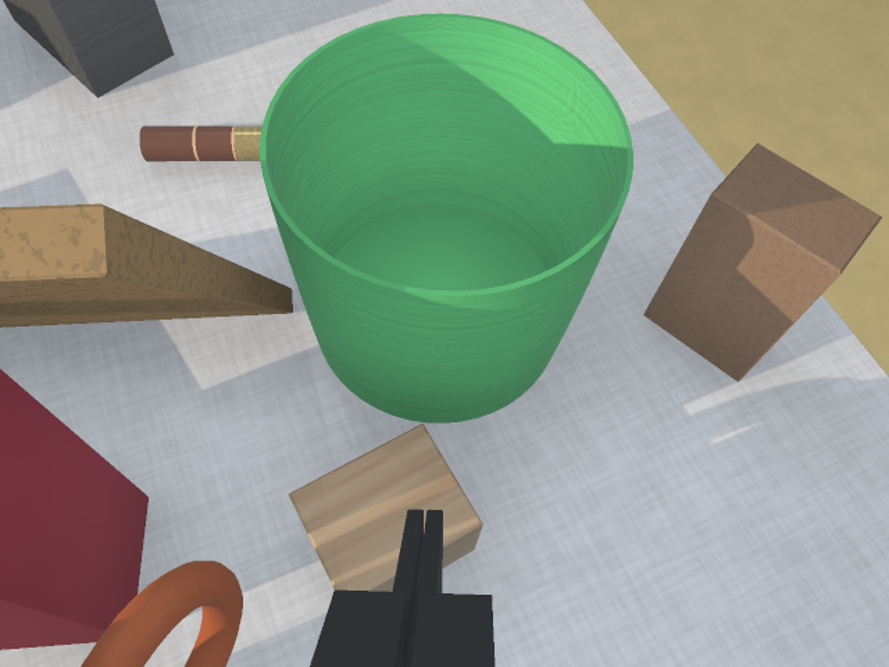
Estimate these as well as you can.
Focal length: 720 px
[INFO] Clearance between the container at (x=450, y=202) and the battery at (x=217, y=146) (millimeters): 51 mm
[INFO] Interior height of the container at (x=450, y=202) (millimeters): 88 mm
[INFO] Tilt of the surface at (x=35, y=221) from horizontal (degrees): 29°
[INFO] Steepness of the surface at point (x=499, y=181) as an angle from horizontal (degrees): 87°
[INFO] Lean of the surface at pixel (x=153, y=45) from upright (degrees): 0°
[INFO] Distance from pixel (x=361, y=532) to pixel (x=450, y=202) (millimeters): 144 mm
